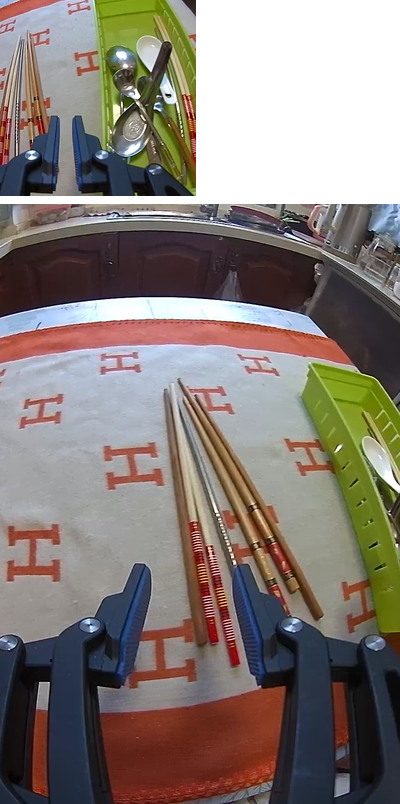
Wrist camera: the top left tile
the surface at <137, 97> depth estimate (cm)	19
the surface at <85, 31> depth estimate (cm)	28
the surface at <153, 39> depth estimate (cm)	24
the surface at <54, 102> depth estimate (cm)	23
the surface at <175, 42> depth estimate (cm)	23
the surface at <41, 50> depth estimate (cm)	28
